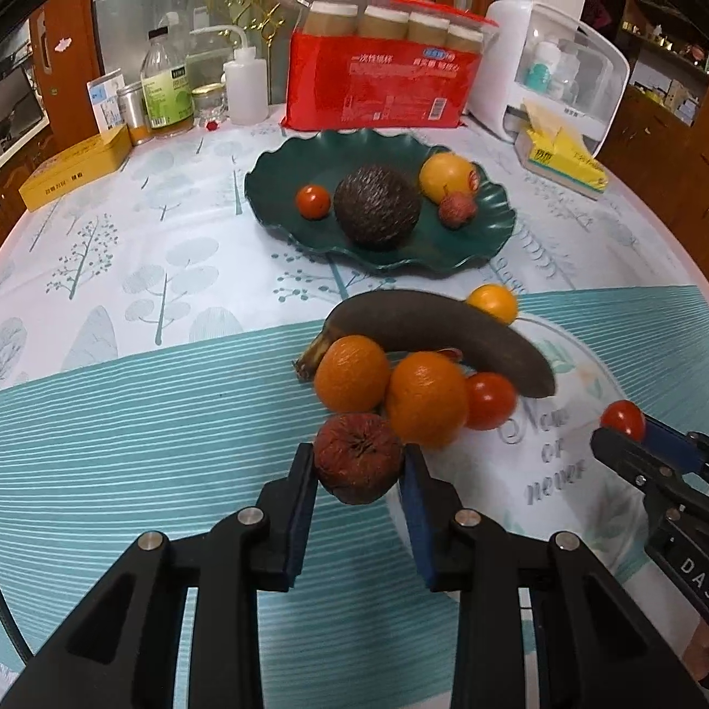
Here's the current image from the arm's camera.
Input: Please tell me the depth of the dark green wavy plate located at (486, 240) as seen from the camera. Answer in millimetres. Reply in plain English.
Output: Seen from the camera, the dark green wavy plate located at (486, 240) lies at a depth of 240 millimetres.
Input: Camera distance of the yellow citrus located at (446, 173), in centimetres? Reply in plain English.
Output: The yellow citrus located at (446, 173) lies at roughly 24.6 centimetres from the camera.
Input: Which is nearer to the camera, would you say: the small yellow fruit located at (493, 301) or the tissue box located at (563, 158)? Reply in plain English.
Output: In the depth comparison of the small yellow fruit located at (493, 301) and the tissue box located at (563, 158), the closer one is the small yellow fruit.
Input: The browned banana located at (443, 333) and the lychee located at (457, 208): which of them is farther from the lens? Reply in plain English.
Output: Comparing how far the browned banana located at (443, 333) and the lychee located at (457, 208) are from the camera, the farther is the lychee.
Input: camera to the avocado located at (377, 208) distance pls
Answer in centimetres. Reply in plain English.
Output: Relative to the camera, the avocado located at (377, 208) sits at a depth of 19.8 centimetres.
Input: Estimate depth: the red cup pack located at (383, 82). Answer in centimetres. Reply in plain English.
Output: The distance from the camera to the red cup pack located at (383, 82) is 31.3 centimetres.
